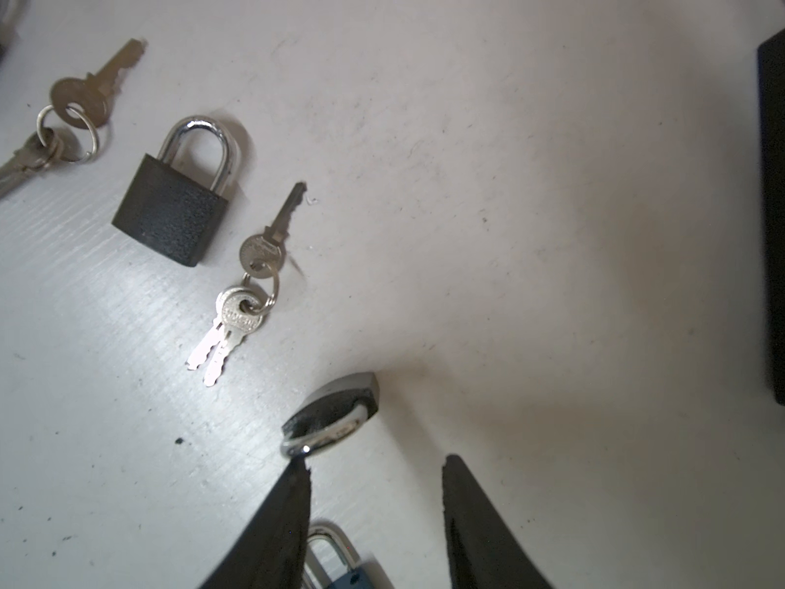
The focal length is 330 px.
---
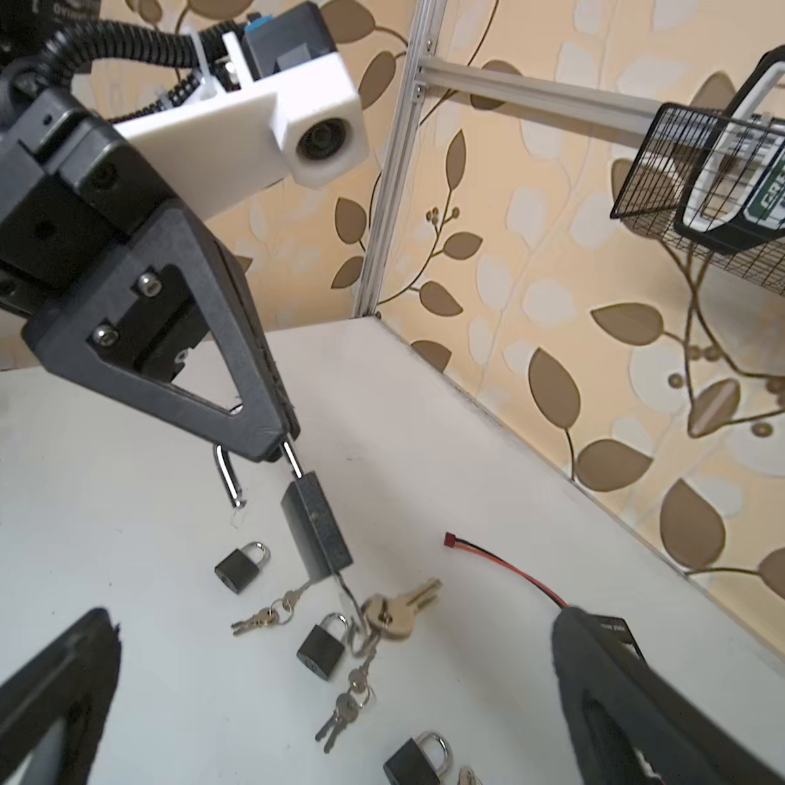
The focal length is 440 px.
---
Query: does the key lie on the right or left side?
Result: left
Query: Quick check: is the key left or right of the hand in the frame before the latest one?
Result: left
